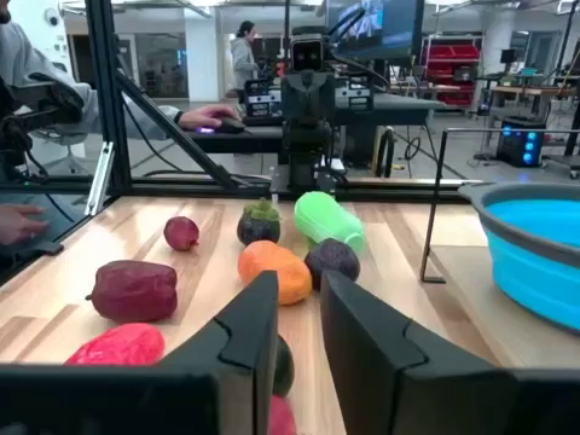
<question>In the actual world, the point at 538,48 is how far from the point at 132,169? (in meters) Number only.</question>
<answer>5.259</answer>
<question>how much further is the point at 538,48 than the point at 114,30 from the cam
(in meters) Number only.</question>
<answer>3.963</answer>
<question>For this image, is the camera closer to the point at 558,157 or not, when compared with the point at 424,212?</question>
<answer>no</answer>
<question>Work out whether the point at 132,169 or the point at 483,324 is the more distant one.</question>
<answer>point at 132,169</answer>
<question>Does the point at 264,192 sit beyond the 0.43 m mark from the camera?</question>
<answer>yes</answer>
